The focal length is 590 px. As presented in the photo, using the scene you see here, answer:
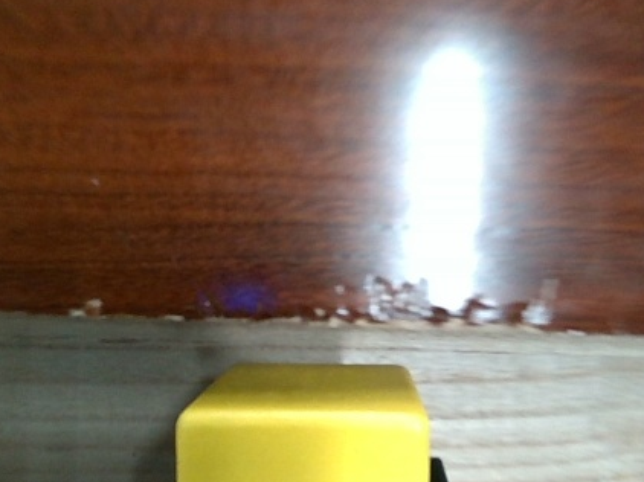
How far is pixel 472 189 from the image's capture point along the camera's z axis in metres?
0.118

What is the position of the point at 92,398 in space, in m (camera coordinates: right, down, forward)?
(-0.076, 0.053, 0.198)

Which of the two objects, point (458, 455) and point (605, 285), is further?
point (458, 455)

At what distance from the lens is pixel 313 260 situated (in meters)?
0.115

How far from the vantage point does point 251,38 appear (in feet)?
0.381

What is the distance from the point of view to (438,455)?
207 millimetres

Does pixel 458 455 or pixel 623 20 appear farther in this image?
pixel 458 455

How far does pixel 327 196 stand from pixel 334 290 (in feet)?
0.061

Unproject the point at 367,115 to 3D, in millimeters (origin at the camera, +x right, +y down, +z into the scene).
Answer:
(9, -25, 117)

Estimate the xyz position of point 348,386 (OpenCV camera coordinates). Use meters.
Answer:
(0.006, 0.035, 0.139)

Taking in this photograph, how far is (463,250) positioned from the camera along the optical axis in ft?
0.385

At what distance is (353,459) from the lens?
0.382ft

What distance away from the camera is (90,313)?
11.3 cm

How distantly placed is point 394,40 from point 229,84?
0.109 feet

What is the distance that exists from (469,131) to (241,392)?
7.4 cm

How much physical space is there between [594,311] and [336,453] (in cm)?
6.1

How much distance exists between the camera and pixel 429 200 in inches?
4.62

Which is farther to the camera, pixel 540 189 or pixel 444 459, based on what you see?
pixel 444 459

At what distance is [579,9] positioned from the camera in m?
0.120

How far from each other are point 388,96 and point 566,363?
142 millimetres
